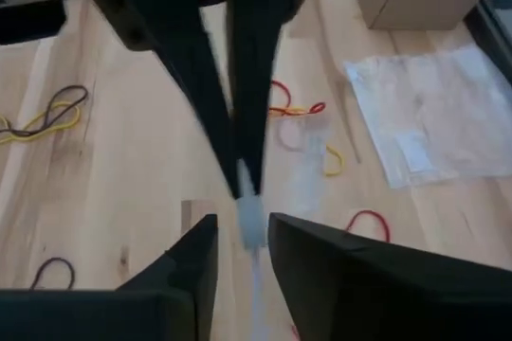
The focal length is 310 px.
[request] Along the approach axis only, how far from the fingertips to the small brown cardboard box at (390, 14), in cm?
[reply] 31 cm
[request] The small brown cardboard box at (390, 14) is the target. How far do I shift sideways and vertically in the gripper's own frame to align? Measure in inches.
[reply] Right 8 in, up 4 in
